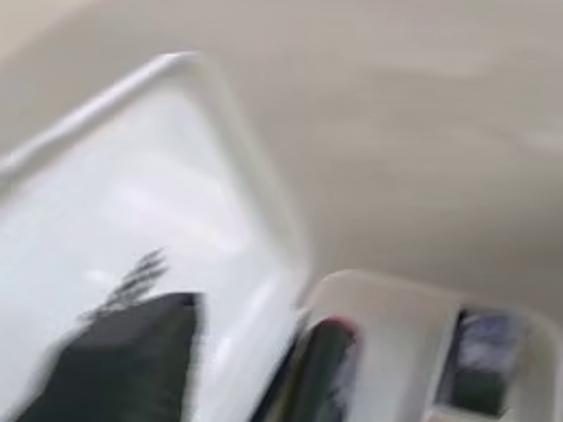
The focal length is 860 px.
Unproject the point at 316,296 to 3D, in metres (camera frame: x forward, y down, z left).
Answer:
(0.276, 0.028, -0.011)

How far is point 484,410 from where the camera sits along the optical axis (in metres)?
0.232

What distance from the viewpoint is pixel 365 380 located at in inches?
10.00

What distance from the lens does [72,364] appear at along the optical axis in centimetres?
8.2

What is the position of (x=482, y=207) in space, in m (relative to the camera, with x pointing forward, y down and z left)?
(0.354, -0.001, -0.084)

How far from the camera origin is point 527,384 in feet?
0.807

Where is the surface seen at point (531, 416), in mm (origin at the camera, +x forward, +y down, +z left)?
(241, 60, -73)

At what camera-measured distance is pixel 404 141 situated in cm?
40.4

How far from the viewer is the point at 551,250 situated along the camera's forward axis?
326mm

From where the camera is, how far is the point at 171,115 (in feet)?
0.798

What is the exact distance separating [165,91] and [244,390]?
86 millimetres

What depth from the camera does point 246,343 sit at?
0.240 meters

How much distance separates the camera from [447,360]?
250mm

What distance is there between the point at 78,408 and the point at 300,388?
0.539 feet
